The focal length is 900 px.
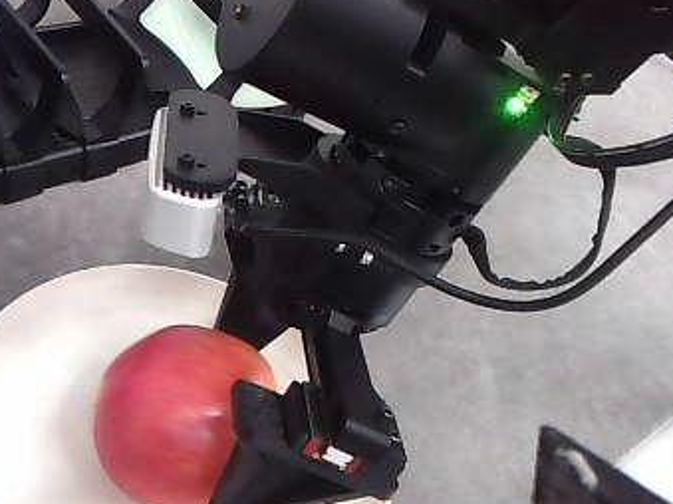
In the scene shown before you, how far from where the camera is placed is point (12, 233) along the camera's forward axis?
0.467 m

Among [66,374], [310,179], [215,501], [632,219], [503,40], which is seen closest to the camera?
[503,40]

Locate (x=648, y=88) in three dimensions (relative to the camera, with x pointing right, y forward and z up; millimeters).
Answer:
(307, 930, 163)

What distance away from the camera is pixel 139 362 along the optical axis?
35.7cm

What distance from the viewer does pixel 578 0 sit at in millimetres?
258

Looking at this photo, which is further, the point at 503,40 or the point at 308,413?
the point at 308,413

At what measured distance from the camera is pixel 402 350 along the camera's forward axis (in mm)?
534

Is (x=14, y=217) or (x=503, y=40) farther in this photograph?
(x=14, y=217)

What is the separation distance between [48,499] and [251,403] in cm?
11.0

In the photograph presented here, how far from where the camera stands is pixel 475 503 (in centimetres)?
48.2

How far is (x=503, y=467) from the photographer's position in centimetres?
50.7

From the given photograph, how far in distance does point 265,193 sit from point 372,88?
0.187 feet

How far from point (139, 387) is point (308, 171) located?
0.380ft

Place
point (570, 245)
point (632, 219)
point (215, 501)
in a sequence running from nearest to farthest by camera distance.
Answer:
point (215, 501)
point (570, 245)
point (632, 219)

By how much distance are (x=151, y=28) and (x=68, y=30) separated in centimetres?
6.2

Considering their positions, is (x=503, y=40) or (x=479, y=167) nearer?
(x=503, y=40)

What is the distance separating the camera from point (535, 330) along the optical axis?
598 millimetres

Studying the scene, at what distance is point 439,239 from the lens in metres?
0.321

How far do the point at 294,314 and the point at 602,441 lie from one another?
284 mm

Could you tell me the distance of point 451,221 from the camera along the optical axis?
1.051 ft

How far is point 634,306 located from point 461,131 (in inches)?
16.39

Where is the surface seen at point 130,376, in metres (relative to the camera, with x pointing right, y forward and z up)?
(-0.082, 0.354, -0.050)

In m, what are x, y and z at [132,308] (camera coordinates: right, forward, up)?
(-0.103, 0.449, -0.029)
